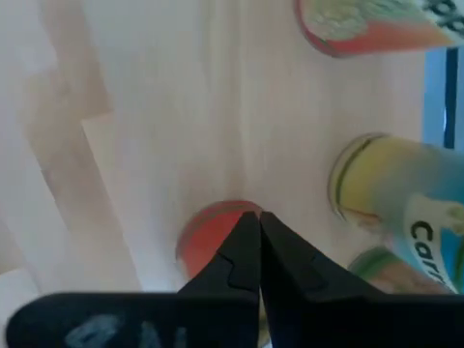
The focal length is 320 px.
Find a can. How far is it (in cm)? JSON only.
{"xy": [428, 196], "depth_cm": 14.6}
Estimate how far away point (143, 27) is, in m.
0.149
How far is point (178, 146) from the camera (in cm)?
17.1
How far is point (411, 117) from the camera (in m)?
0.212
